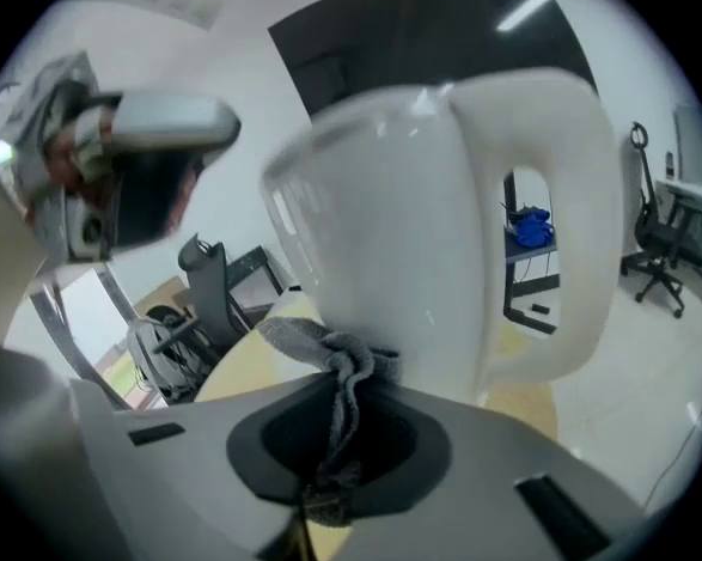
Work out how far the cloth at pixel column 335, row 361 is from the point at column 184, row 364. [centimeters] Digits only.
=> 88.1
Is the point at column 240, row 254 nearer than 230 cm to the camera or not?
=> yes
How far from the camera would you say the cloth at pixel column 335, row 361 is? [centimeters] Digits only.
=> 9.5
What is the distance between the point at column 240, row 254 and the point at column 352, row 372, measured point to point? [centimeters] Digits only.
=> 161.1
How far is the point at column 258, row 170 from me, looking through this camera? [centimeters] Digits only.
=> 99.3
